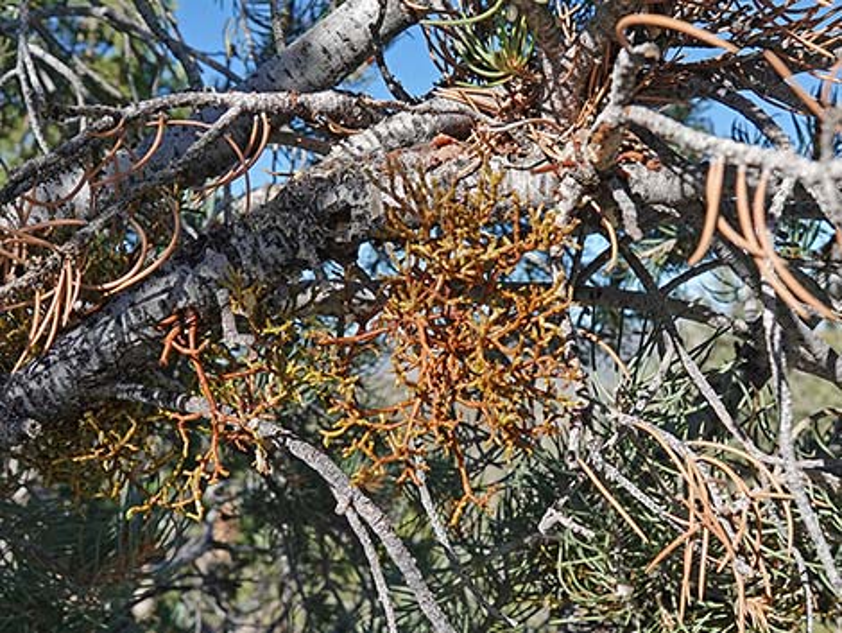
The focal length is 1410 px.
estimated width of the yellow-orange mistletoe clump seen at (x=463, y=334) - 0.09 meters.
